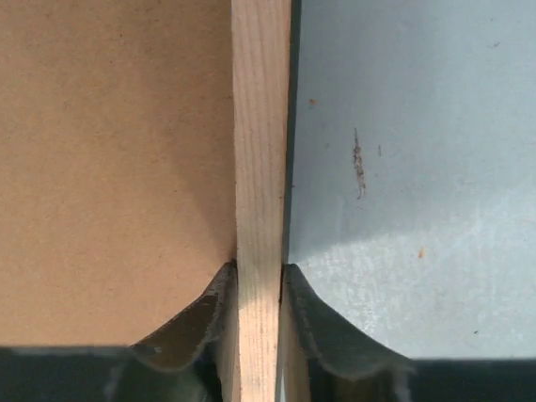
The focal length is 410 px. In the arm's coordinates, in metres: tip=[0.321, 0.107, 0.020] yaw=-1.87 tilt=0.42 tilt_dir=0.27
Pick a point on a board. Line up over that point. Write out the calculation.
Board: at (49, 159)
Going straight down, the gripper lands at: (258, 272)
Error right in the image: about -0.080 m
Error up in the image: about 0.036 m
Image right, in the arm's axes = (cos(yaw), sin(yaw)) = (cos(-1.87), sin(-1.87)) = (-0.295, -0.956)
Image up, in the arm's axes = (-sin(yaw), cos(yaw)) = (0.956, -0.295)
Move = error right * image right + error up * image up = -0.080 * (-0.295, -0.956) + 0.036 * (0.956, -0.295) = (0.058, 0.066) m
Goal = tip + move = (0.321, 0.107) + (0.058, 0.066) = (0.379, 0.173) m
Length of the move = sqrt(0.058^2 + 0.066^2) = 0.088 m
Lined up already (within 0.02 m)? 0.088 >= 0.02, so no
